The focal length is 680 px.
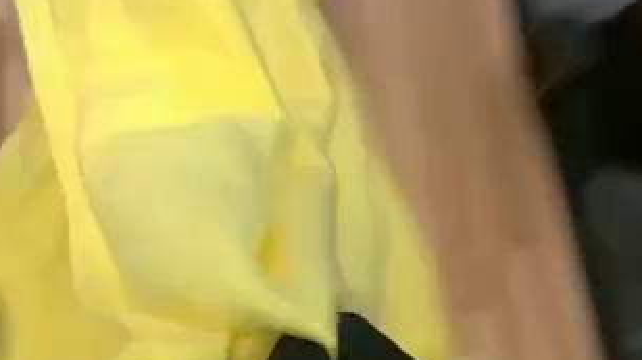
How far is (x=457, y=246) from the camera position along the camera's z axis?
44.6 centimetres

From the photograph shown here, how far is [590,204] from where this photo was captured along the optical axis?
18.43 inches

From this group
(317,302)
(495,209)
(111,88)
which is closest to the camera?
(317,302)

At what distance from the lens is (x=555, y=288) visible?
43.9 cm

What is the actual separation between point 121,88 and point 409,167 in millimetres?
340

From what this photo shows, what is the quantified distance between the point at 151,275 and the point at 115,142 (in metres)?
0.031

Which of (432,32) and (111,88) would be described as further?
(432,32)

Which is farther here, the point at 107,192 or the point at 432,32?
the point at 432,32

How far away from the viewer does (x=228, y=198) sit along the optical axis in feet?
0.393

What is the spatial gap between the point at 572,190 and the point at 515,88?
8.1cm

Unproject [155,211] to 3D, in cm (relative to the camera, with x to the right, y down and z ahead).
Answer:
(-2.9, 0.6, 11.8)

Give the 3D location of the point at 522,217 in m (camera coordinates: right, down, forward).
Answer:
(0.131, 0.025, 0.456)

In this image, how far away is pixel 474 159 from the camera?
1.538ft

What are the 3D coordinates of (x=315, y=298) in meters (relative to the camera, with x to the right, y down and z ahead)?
(-0.001, 0.018, 0.104)

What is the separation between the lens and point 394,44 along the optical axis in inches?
19.58

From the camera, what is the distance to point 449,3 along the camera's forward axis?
0.512m

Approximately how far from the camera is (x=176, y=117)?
0.133 meters

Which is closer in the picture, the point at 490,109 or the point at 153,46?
the point at 153,46

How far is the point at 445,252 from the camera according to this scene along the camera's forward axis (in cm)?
44.3

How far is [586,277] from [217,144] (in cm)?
37.4

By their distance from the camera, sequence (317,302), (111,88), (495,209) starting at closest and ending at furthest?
(317,302) → (111,88) → (495,209)

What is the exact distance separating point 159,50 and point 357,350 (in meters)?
0.084

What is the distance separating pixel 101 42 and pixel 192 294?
0.066m
